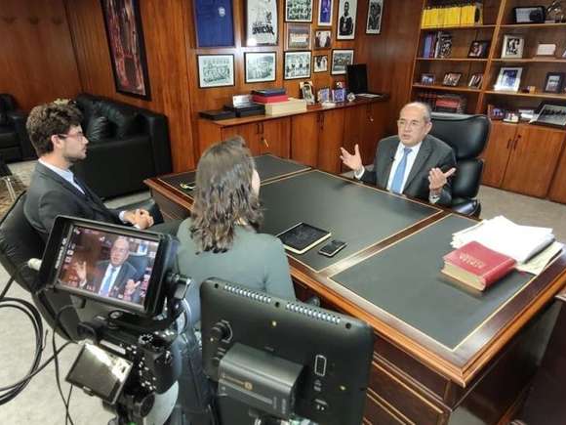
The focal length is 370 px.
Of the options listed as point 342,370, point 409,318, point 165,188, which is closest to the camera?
point 342,370

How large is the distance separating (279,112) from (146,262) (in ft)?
10.9

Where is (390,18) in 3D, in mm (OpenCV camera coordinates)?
(1379, -2500, 4838)

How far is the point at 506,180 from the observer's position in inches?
164

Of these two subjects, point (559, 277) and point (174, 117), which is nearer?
point (559, 277)

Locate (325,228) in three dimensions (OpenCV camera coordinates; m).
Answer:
(0.18, 0.07, 1.64)

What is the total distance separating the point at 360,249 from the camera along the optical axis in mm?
1468

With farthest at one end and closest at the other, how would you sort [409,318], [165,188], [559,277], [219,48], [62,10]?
[62,10]
[219,48]
[165,188]
[559,277]
[409,318]

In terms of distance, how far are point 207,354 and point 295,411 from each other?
21 centimetres

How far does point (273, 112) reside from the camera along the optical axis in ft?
12.5

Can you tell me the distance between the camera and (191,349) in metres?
0.94

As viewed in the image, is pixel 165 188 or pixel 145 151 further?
pixel 145 151

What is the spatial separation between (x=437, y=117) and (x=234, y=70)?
2152 mm

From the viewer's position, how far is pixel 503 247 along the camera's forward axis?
1.41 metres

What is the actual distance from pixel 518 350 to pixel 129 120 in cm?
384

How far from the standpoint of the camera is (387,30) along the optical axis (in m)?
4.89

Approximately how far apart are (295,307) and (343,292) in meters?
0.60

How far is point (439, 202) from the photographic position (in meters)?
2.22

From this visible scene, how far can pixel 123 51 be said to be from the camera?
4.30 meters

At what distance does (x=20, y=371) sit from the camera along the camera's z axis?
1.82 m

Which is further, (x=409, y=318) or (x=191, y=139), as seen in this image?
(x=191, y=139)

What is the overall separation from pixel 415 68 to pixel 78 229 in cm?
480

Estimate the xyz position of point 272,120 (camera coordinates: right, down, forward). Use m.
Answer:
(-0.11, -0.94, 3.81)
